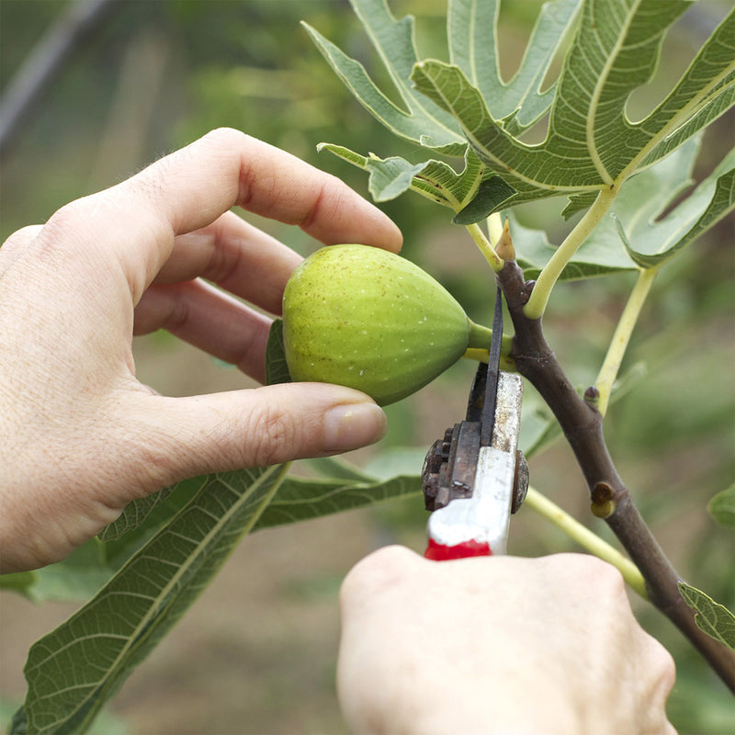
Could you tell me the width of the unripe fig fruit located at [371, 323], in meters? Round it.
0.04 m
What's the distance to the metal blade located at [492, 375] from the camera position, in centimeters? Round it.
37 cm
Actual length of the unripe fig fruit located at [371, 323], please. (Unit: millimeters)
64 mm
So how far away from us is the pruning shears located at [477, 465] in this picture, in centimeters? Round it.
34 cm
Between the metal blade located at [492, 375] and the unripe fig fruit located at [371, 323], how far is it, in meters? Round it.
0.04 m
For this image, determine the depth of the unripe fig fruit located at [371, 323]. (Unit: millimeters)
364 mm
